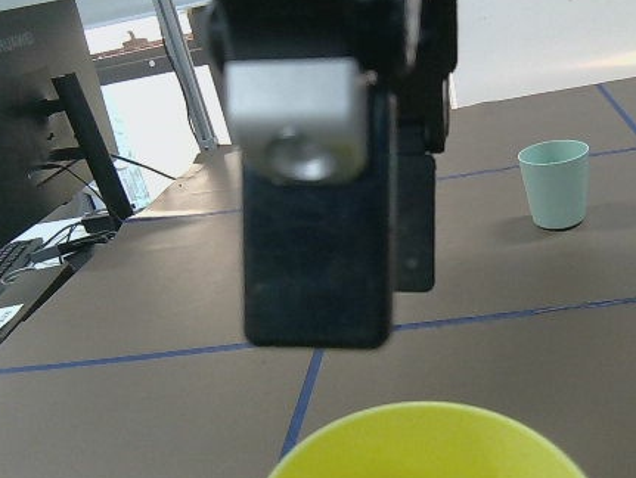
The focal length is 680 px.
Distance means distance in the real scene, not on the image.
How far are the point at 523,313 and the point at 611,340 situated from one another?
9.0 centimetres

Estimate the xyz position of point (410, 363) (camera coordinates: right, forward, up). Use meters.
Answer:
(0.081, 0.588, -0.109)

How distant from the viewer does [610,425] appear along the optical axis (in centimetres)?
46.1

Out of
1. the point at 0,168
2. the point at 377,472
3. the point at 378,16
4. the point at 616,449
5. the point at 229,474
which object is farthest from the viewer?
the point at 0,168

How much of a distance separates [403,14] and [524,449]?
10.0 centimetres

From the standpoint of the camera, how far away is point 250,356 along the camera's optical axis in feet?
2.184

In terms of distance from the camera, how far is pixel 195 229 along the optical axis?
1.031m

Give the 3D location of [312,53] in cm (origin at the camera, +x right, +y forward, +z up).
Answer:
(-0.1, 9.0, 2.4)

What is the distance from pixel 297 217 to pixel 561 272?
617 mm

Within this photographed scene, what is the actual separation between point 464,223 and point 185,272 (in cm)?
35.9

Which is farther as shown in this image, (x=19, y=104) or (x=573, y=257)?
(x=19, y=104)

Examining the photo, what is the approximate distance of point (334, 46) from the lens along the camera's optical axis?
8.9 cm

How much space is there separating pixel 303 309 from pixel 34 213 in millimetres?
1138

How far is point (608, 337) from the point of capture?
55.3cm

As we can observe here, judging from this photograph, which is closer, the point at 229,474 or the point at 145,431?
the point at 229,474

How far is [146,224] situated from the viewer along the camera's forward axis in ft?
3.622

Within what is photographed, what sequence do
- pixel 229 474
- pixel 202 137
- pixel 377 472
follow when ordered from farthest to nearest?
pixel 202 137 → pixel 229 474 → pixel 377 472

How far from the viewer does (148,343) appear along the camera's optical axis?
29.14 inches

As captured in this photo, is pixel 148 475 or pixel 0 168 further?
pixel 0 168

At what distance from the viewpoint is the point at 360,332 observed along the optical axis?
10.8cm

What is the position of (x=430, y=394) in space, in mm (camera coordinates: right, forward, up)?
(90, 543, -126)

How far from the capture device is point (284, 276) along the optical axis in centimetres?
10.8

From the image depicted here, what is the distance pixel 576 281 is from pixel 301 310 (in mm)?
594
